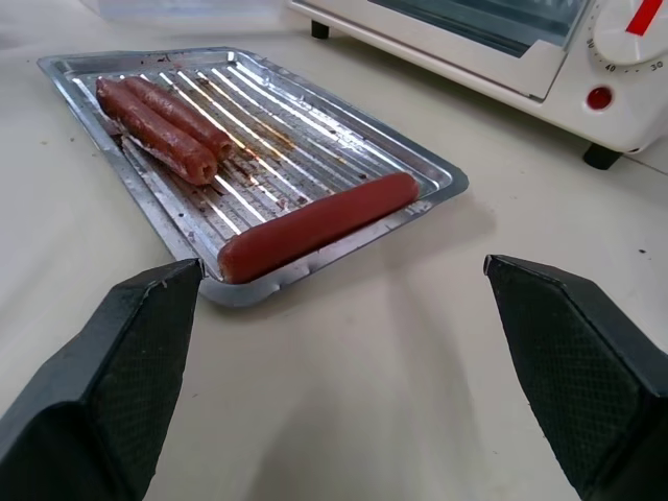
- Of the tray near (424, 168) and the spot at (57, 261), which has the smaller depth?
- The spot at (57, 261)
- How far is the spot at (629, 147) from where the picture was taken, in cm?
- 24.7 centimetres
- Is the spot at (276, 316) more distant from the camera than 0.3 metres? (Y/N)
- N
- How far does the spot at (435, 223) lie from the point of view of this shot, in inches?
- 7.6 inches
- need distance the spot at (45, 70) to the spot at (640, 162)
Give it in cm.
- 38.8 centimetres
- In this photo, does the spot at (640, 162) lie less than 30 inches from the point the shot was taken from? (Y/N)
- Y
